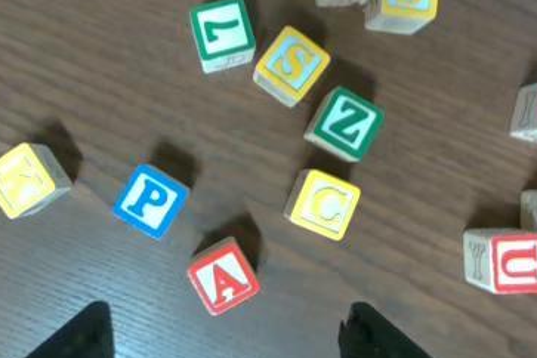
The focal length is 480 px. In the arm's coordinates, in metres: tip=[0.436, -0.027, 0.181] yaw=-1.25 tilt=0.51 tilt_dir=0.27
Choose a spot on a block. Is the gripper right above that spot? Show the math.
Block: at (227, 277)
Going straight down, the gripper lands at: (212, 235)
Gap right in the picture: about 0.007 m
Gap up in the picture: about -0.019 m
Picture right, in the arm's axes = (cos(yaw), sin(yaw)) = (cos(-1.25), sin(-1.25)) = (0.315, -0.949)
Picture up, in the arm's axes = (-sin(yaw), cos(yaw)) = (0.949, 0.315)
Move = gap right * picture right + gap up * picture up = 0.007 * (0.315, -0.949) + (-0.019) * (0.949, 0.315) = (-0.016, -0.013) m
New position = tip + move = (0.436, -0.027) + (-0.016, -0.013) = (0.420, -0.040) m
Length of the move = sqrt((-0.016)^2 + (-0.013)^2) = 0.021 m
Lined up (within 0.02 m)? 0.021 >= 0.02, so no
